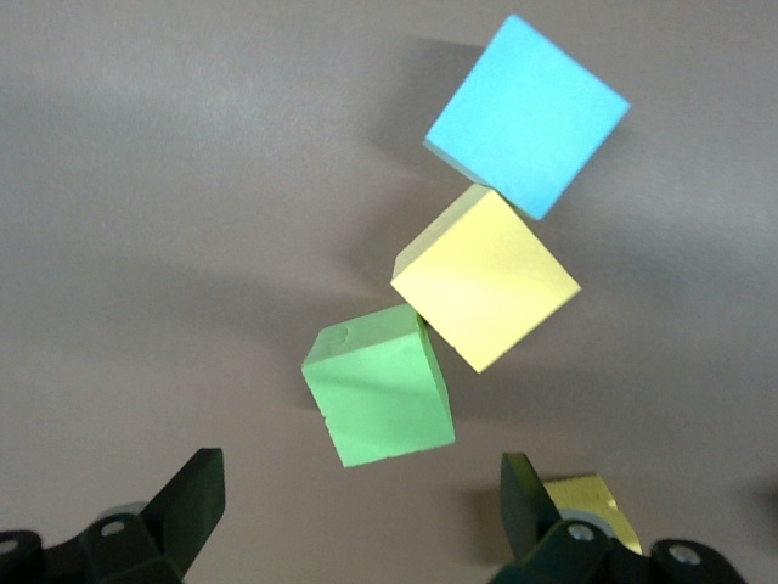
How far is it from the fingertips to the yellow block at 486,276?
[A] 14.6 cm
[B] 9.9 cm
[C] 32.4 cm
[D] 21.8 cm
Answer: B
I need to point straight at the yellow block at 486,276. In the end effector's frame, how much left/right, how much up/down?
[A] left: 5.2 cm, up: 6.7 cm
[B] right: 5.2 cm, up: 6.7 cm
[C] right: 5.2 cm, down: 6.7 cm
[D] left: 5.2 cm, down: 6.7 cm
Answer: B
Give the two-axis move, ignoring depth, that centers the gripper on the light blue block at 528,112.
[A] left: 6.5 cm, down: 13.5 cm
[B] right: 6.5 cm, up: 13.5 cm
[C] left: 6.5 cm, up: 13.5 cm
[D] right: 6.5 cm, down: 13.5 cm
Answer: B
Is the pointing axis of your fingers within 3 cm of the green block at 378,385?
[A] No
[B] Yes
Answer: B
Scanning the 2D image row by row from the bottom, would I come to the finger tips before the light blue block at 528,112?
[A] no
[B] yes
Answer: B
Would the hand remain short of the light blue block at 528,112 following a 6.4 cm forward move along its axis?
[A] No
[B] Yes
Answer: A
